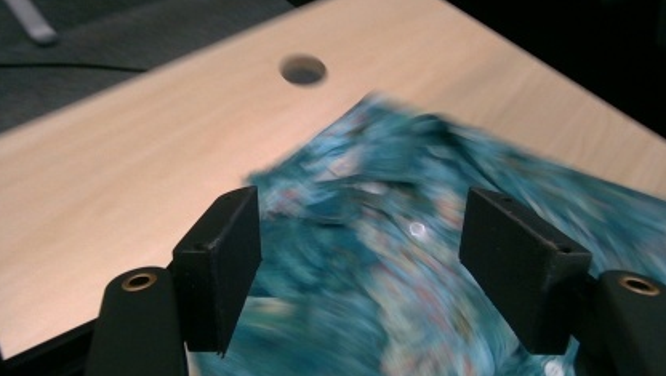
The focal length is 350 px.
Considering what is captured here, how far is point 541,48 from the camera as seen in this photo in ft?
2.554

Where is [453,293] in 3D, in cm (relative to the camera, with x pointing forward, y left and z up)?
(26.2, -9.1, -8.0)

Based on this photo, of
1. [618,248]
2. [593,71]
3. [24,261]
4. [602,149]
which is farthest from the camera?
[593,71]

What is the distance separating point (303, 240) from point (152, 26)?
1410mm

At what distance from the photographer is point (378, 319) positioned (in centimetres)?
24.6

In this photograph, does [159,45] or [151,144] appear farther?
[159,45]

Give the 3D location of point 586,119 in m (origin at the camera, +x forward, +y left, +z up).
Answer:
(0.386, -0.283, 0.077)

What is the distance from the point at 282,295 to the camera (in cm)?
24.7

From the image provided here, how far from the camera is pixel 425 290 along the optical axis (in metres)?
0.260

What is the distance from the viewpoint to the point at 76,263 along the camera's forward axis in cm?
24.4

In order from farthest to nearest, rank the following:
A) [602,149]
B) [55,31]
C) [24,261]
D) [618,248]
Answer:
[55,31] > [602,149] > [618,248] > [24,261]

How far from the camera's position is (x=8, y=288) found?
0.757 feet

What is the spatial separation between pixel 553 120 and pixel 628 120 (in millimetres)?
97

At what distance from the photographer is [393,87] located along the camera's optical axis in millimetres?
375

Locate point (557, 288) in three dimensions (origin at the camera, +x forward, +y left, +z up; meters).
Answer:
(0.070, -0.046, -0.021)

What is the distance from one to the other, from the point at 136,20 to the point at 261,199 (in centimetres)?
141.8

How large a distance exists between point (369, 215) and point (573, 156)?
0.235 m

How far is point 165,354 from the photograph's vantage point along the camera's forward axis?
49 mm

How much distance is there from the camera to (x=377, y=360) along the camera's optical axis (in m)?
0.231

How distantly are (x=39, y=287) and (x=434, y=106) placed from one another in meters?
0.368

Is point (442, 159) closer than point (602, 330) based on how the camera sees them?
No

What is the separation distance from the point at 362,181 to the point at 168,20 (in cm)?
140.2
